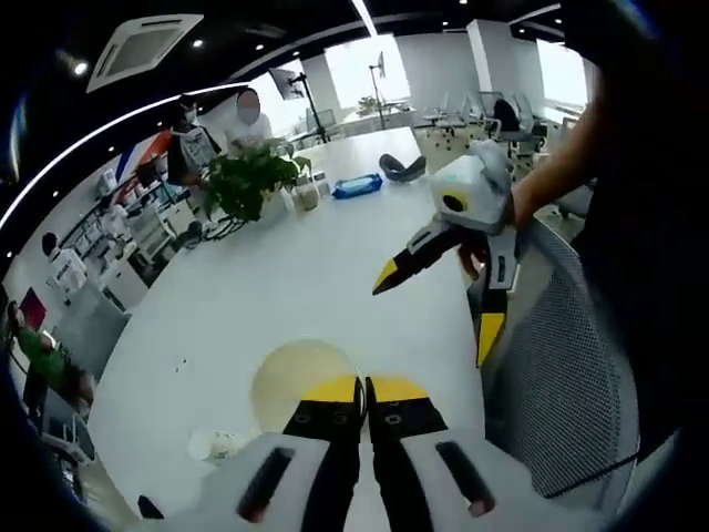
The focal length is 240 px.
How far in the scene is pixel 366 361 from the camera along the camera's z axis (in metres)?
0.336

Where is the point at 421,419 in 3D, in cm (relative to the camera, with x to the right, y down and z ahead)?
(2.2, 5.5, 6.8)

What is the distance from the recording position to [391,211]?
0.649 metres

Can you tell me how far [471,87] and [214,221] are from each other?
5.445 m

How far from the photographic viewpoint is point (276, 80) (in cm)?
141.1

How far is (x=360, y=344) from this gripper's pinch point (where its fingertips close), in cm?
25.1

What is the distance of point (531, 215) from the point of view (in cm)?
23.1

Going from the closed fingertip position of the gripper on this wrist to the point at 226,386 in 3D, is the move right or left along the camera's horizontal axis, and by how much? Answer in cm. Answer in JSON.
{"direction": "left", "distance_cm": 24.6}

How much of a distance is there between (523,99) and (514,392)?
326.6 centimetres

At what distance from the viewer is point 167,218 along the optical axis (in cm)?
222.4

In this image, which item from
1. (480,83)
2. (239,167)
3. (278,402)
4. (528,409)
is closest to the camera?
(278,402)

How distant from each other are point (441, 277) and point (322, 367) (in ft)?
1.160

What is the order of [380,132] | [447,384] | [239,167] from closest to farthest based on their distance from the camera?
[447,384], [239,167], [380,132]

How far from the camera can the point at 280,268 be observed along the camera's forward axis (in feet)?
1.882

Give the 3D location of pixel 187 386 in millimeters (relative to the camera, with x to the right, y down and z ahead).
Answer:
(-369, 258, 350)

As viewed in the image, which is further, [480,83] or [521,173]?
[480,83]

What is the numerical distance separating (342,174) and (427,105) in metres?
4.688

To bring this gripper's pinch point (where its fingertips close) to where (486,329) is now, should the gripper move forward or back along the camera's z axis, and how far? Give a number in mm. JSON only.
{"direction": "forward", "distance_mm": 61}

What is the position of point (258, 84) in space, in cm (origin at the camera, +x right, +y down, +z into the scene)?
(-251.2, -447.2, 410.8)

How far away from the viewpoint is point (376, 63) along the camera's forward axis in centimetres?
208.7

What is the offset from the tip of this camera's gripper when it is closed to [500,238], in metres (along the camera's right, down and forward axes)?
(0.143, -0.077, 0.079)

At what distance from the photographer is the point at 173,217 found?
7.536 ft

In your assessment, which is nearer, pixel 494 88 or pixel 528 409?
pixel 528 409

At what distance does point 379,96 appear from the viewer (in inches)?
94.29

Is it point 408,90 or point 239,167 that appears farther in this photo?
point 408,90

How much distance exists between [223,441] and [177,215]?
10.575ft

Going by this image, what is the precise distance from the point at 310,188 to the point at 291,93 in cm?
160.1
